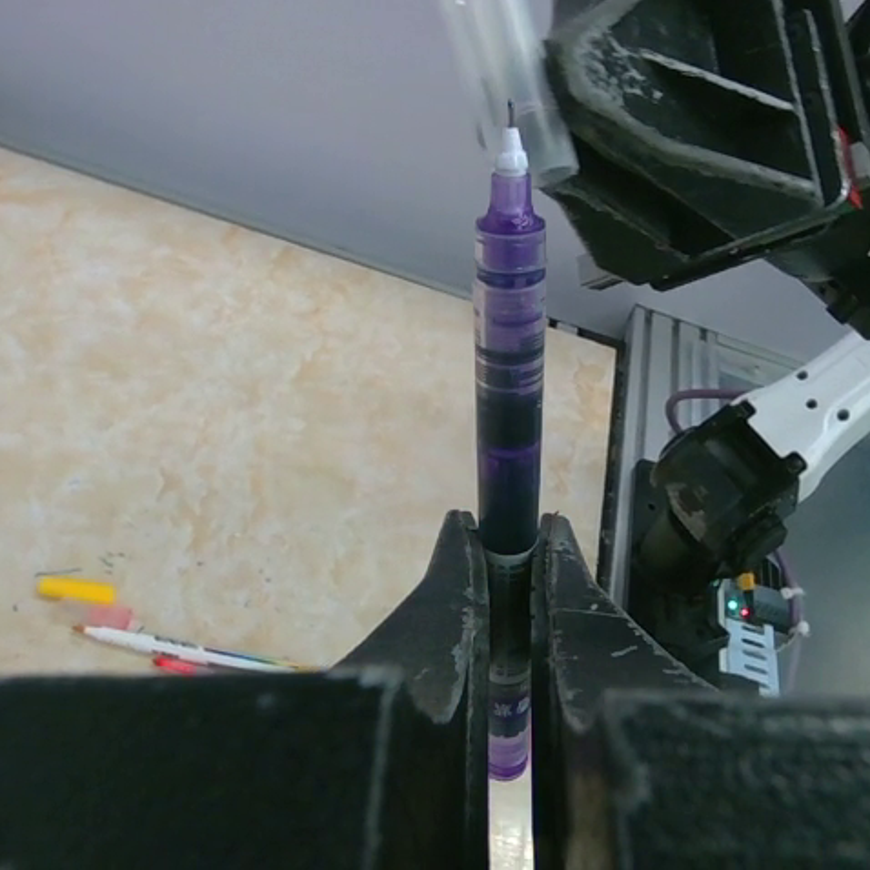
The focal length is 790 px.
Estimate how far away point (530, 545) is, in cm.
12.3
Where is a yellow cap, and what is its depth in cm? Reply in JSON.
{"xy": [60, 586], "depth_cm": 44.8}
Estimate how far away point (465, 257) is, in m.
0.788
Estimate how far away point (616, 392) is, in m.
0.735
